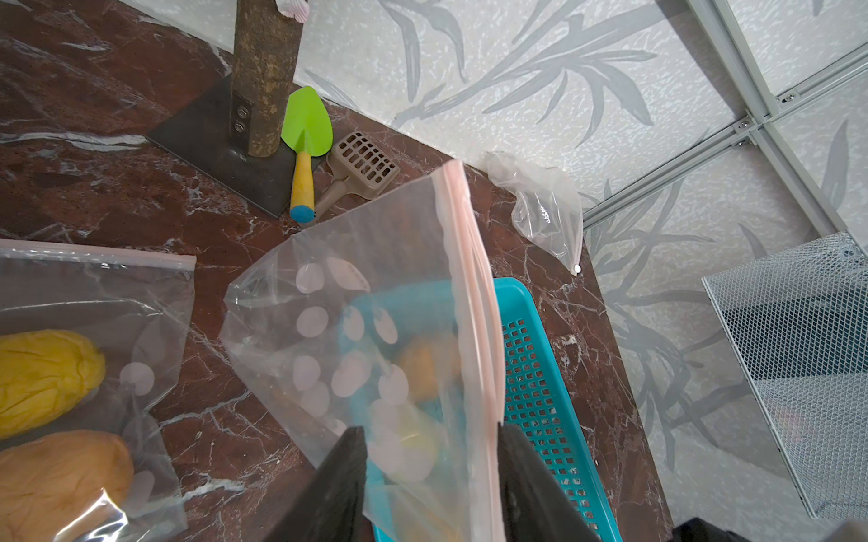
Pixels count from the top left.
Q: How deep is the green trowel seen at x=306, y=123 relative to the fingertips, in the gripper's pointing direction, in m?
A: About 0.398 m.
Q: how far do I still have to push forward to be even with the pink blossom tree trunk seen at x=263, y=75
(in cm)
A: About 26.5 cm.
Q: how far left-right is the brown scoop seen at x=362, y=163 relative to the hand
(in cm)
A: Left: 10.0 cm.
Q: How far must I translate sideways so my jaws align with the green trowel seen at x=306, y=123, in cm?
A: Left: 17.3 cm.
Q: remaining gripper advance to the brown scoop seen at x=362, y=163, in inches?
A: About 15.5 in.
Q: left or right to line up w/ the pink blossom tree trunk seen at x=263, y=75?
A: Left.
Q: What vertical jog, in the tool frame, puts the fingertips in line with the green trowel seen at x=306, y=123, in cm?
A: Up: 6.8 cm.
